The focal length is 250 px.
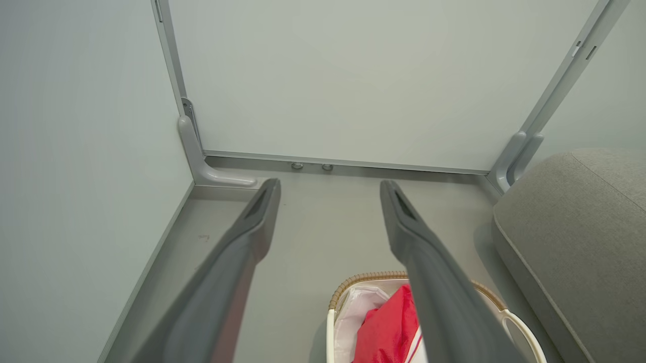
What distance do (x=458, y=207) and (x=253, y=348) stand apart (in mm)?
691

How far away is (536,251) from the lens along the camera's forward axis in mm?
480

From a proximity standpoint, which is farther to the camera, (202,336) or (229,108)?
(229,108)

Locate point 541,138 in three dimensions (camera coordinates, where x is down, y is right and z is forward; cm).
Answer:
(-10.5, 68.1, 74.4)

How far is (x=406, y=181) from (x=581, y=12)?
60.9cm

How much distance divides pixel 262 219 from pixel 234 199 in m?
0.66

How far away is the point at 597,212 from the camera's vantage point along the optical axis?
390 millimetres

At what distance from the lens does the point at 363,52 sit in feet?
1.89

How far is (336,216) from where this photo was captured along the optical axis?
2.291ft

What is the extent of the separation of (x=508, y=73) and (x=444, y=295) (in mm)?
777

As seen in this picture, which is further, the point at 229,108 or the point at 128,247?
the point at 229,108

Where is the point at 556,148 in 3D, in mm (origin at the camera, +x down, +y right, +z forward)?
(-77, 768, 778)

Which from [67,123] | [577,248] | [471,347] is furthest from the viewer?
[577,248]

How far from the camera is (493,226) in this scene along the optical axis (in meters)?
0.60

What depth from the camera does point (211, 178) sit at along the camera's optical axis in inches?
24.15

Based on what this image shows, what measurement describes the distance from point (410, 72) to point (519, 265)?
0.51m

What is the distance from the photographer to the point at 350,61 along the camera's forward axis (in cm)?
58.7

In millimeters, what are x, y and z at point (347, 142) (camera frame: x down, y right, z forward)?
(-87, 74, 731)

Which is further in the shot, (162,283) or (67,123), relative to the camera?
(162,283)

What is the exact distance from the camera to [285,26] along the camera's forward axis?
533mm

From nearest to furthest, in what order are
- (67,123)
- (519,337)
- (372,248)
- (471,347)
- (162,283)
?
(471,347), (67,123), (519,337), (162,283), (372,248)

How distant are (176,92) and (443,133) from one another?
0.70 m

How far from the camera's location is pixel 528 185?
52.0cm
